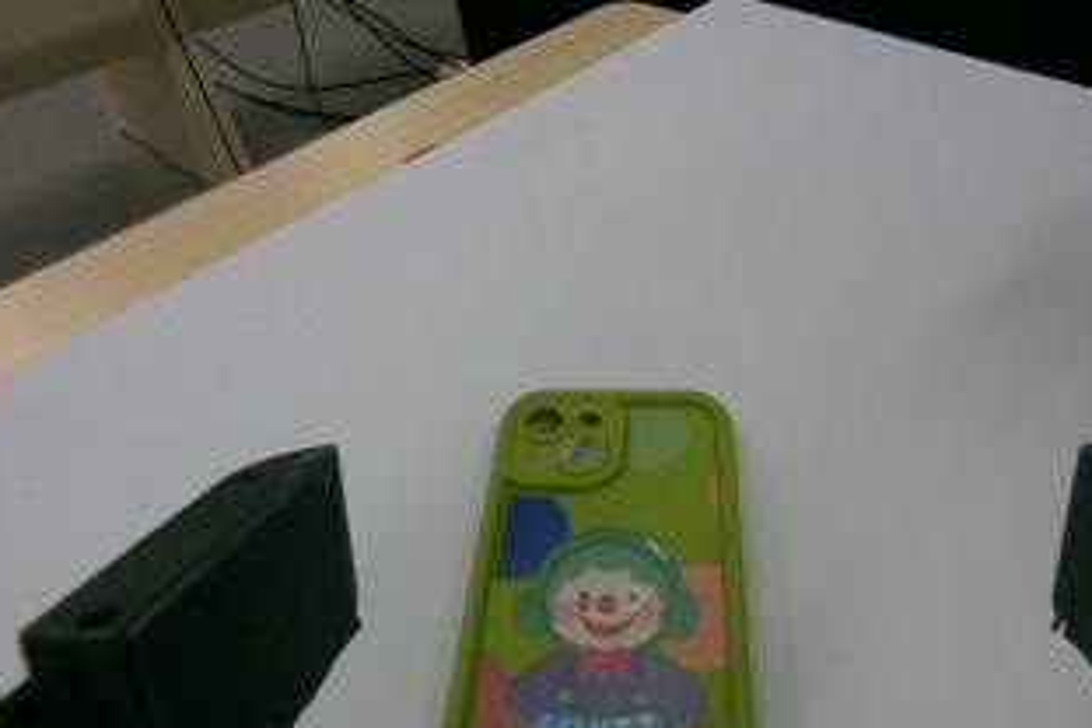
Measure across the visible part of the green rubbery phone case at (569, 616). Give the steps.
Actual size ≈ 7.4 cm
Edges: (467, 616), (743, 616)
Apparent size = 743 − 467 = 276 px
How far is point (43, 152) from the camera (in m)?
1.716
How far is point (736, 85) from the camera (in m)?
0.430
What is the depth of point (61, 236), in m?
1.500
